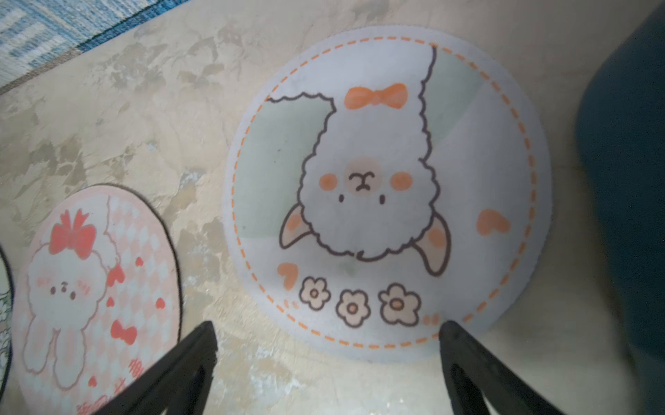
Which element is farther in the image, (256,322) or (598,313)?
(256,322)

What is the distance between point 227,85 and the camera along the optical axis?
17.1 cm

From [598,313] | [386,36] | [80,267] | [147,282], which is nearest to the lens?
[598,313]

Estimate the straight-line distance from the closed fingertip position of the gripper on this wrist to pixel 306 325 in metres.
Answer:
0.043

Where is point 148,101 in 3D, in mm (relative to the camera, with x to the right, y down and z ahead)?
(-148, -79, 191)

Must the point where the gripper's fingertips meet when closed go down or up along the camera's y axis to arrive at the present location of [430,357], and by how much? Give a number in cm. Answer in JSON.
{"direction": "down", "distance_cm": 2.0}

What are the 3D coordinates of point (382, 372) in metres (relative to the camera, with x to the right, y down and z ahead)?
(0.028, 0.081, 0.122)

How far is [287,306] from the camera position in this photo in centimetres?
13.8

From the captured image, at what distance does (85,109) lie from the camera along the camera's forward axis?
21.2 centimetres

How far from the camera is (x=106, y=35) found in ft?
0.783

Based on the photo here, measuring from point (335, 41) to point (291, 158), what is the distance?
0.249 feet

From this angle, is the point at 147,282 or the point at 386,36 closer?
the point at 386,36

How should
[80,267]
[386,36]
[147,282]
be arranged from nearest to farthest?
[386,36] < [147,282] < [80,267]

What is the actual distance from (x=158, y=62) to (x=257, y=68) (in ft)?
0.320

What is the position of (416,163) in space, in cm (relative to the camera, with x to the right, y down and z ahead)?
(4.8, -2.2, 12.7)

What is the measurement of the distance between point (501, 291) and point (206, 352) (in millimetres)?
131

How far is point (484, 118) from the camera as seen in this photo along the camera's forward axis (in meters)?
0.121

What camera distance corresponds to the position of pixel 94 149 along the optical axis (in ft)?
0.662

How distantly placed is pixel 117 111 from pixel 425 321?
275mm

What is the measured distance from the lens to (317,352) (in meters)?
0.131

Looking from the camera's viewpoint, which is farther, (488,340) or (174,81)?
(174,81)

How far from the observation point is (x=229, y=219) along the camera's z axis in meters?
0.155

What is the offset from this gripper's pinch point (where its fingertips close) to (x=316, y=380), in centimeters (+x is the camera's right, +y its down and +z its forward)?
(-0.7, 4.0, 3.4)

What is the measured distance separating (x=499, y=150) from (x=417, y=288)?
7.8 centimetres

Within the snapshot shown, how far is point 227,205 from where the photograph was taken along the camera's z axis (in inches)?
6.18

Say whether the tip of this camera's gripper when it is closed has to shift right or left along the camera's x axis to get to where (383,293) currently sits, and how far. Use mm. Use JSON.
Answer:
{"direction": "right", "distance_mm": 29}
